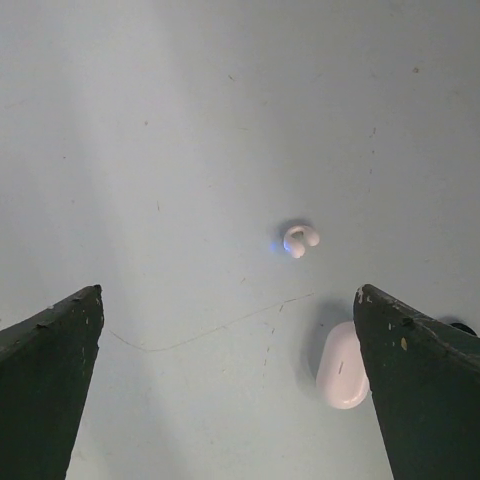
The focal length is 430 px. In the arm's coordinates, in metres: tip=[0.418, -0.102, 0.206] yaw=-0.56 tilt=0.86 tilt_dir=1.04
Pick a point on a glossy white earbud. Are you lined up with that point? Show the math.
Glossy white earbud: pixel (299, 239)
Going straight down, the gripper lands at: (239, 262)
Offset right in the picture ≈ 0.047 m
Offset up in the picture ≈ 0.019 m
Picture right, in the arm's axes = (cos(yaw), sin(yaw)) = (cos(-0.56), sin(-0.56)) = (0.847, -0.531)
Picture up, in the arm's axes = (-sin(yaw), cos(yaw)) = (0.531, 0.847)
Move = offset right · picture right + offset up · picture up = 0.047 · (0.847, -0.531) + 0.019 · (0.531, 0.847) = (0.050, -0.009) m
Goal = tip + move = (0.418, -0.102) + (0.050, -0.009) = (0.468, -0.111) m
Distance to move = √(0.050² + (-0.009)²) = 0.051 m
Lined up (within 0.02 m)? 0.051 ≥ 0.02, so no
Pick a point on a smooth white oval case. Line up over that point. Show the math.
Smooth white oval case: pixel (342, 364)
Going straight down, the gripper lands at: (239, 262)
Offset right in the picture ≈ 0.076 m
Offset up in the picture ≈ -0.075 m
Picture right, in the arm's axes = (cos(yaw), sin(yaw)) = (cos(-0.56), sin(-0.56)) = (0.847, -0.531)
Picture up, in the arm's axes = (-sin(yaw), cos(yaw)) = (0.531, 0.847)
Move = offset right · picture right + offset up · picture up = 0.076 · (0.847, -0.531) + (-0.075) · (0.531, 0.847) = (0.025, -0.104) m
Goal = tip + move = (0.418, -0.102) + (0.025, -0.104) = (0.443, -0.206) m
Distance to move = √(0.025² + (-0.104)²) = 0.107 m
Lined up already (within 0.02 m)? 0.107 ≥ 0.02, so no
